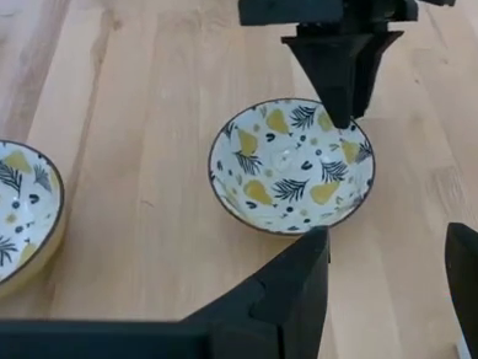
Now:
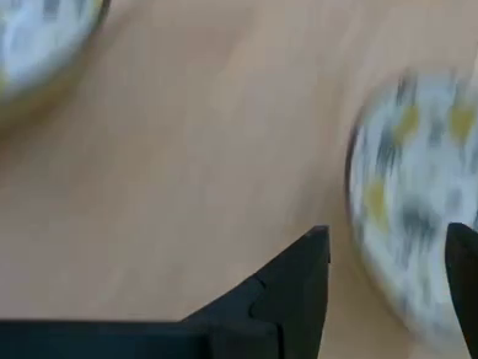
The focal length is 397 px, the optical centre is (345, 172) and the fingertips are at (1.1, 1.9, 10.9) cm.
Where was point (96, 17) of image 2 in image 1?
[60, 194]
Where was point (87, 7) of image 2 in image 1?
[55, 194]
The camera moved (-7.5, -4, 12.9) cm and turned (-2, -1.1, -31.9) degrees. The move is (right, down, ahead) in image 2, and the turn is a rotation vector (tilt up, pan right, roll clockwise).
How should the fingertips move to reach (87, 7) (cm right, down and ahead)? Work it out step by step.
In image 1: (55, 194)
Lens distortion: small
Without the rotation = (55, 194) rotated by (2, 1.1, 31.9) degrees = (100, 27)
Shift in y = 27 - 7 = 20 px
Pixels from centre = 27 - 172 = -145 px
Depth = (focal length * move down - pixels from centre * move ahead) / shift = (397 * (-4) - (-145) * 12.9) / 20 = (-1588 - (-1870.5)) / 20 = 282.5 / 20 = 14.1 cm
Right of the camera = (x - centre x) * depth / focal length = (87 - 345) * 14.1 / 397 = -9.2 cm
Down from the camera = (y - centre y) * depth / focal length = (7 - 172) * 14.1 / 397 = -5.9 cm
From the fingertips = (right, down, depth) - fingertips = (-9.2, -5.9, 14.1) - (1.1, 1.9, 10.9) = (-10.3, -7.8, 3.2) cm
Between the fingers? no
